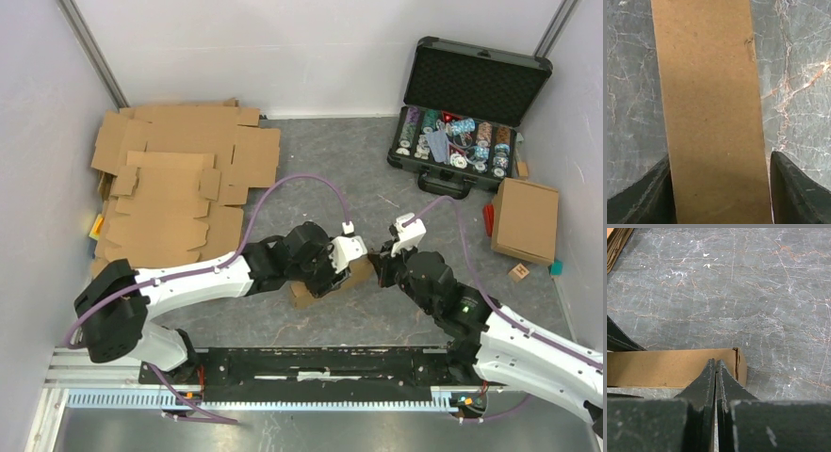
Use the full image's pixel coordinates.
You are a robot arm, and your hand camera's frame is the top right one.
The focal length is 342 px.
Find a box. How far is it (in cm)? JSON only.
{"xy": [705, 84], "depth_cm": 10.4}
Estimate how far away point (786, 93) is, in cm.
23.6
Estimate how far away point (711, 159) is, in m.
0.105
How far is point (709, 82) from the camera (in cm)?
10.4
